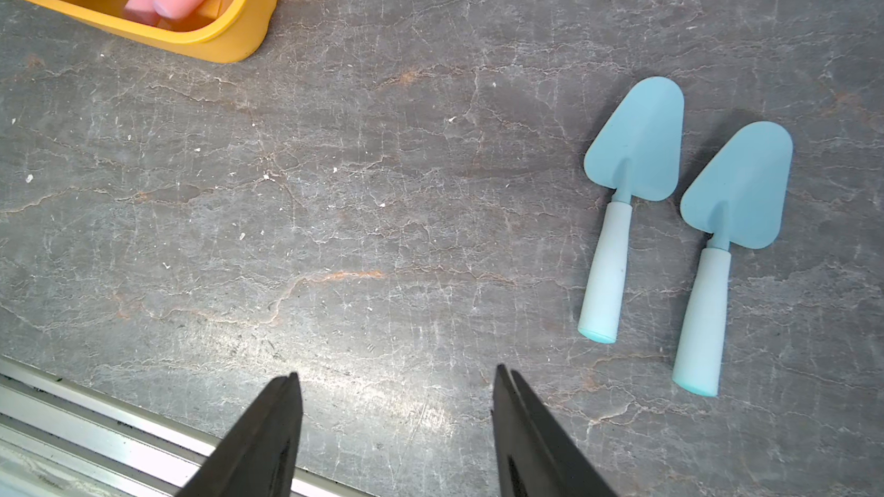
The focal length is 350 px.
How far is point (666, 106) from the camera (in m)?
0.286
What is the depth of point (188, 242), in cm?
32.7
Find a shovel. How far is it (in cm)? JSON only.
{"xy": [733, 201], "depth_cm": 28.2}
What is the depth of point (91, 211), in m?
0.338
